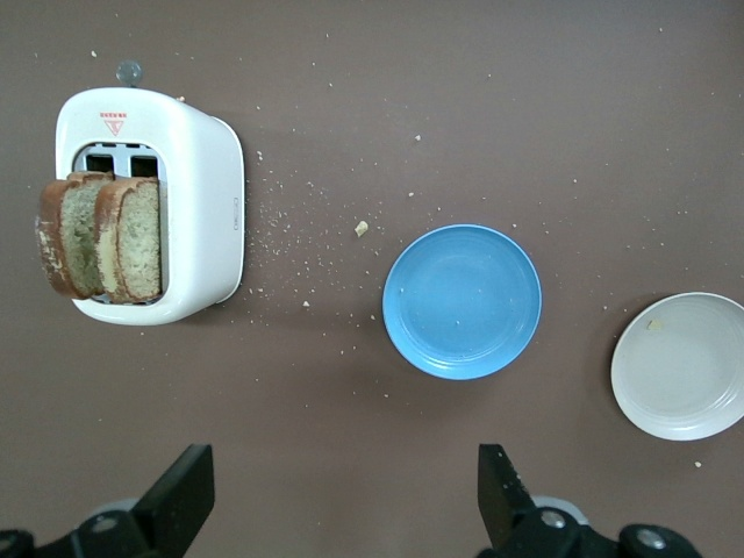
Input: To center the gripper on the blue plate at pixel (460, 297), go left or right?
Output: Right.
Input: In the end effector's frame, what displacement reaches the bread slice at pixel (128, 204) (inches)? Roughly is fine.
Output: Left: 8 in / up: 4 in / forward: 8 in.
Input: The white toaster at pixel (124, 130): nearer than 6 in to the end effector's fingertips? Yes or no?
Output: No.
Input: What's the along-axis gap between the gripper tips and the blue plate at pixel (460, 297) (inches)? Roughly is fine.
Output: Around 16 in.
